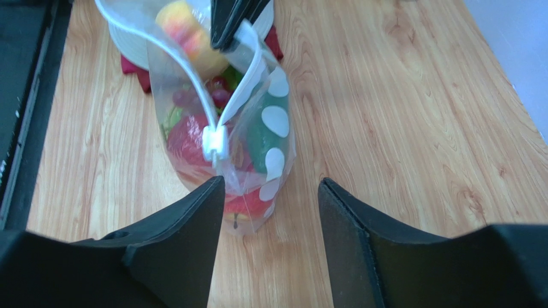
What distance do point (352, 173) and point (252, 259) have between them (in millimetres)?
170

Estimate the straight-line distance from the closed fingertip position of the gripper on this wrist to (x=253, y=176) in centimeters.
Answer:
5.8

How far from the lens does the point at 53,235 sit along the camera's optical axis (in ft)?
1.034

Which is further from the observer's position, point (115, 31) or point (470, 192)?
point (115, 31)

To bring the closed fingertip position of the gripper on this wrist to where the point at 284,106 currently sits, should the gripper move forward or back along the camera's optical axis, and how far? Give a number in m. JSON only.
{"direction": "forward", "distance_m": 0.082}

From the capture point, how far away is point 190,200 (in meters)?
0.112

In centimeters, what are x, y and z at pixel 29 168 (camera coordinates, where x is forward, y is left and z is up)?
(35.0, 30.9, -2.0)

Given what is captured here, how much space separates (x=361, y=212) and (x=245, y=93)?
0.100 metres

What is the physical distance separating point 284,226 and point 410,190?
176 millimetres

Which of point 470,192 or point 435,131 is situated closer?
point 470,192

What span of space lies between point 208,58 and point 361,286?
0.191m

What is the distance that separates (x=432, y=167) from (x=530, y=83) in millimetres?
222

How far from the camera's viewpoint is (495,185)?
37.4cm

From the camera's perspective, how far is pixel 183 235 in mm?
85

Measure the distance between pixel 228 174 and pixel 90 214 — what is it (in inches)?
9.28

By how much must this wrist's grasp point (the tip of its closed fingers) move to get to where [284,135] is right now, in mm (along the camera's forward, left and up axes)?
(69, -12, 31)

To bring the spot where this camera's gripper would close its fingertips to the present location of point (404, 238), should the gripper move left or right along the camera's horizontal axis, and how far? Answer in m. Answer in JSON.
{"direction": "right", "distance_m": 0.035}

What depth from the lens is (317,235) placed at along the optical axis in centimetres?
33.4

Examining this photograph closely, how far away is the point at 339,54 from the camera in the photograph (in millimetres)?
451

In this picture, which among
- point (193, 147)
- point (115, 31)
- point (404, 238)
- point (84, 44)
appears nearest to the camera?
point (404, 238)

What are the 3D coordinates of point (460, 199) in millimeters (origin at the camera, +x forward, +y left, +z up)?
(364, -254, -62)

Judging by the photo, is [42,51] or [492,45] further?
[492,45]

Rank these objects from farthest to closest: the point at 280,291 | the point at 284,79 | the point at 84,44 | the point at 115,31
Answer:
the point at 84,44, the point at 115,31, the point at 280,291, the point at 284,79

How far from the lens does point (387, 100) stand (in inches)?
16.54

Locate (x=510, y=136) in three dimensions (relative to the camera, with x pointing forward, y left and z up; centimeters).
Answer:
(40.8, -35.9, 2.5)

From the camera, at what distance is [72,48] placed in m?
0.422

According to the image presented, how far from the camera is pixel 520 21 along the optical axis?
1.407 feet
